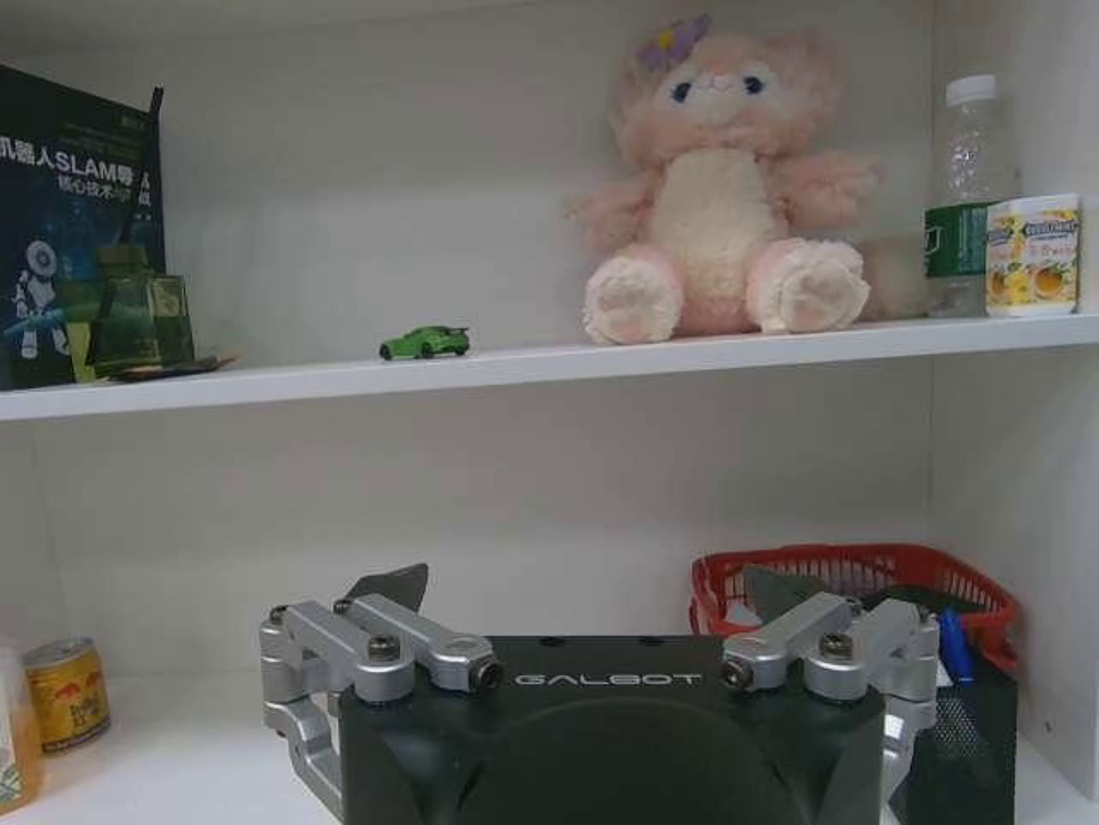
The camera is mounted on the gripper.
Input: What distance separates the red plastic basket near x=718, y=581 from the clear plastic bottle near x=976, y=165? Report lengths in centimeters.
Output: About 43.2 centimetres.
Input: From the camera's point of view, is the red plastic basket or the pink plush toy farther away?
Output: The red plastic basket.
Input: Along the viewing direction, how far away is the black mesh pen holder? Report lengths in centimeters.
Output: About 45.3 centimetres.
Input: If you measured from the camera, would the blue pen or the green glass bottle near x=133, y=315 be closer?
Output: The blue pen.
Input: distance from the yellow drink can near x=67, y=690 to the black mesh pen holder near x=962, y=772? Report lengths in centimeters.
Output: About 75.2 centimetres.
